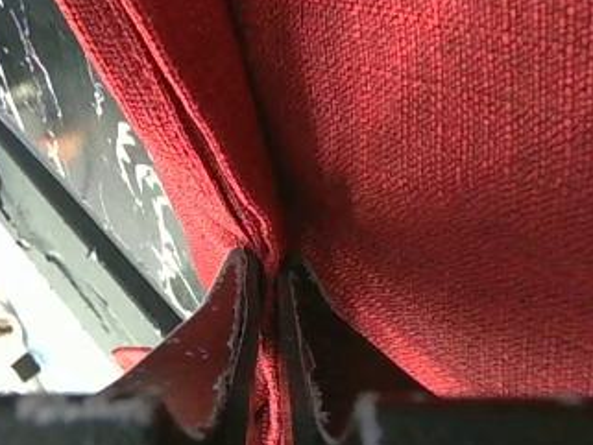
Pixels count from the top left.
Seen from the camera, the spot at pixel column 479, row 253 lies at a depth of 11.3 cm.
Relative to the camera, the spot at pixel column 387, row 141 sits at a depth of 11.4 cm.
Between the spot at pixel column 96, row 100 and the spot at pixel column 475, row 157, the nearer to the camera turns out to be the spot at pixel column 475, row 157.
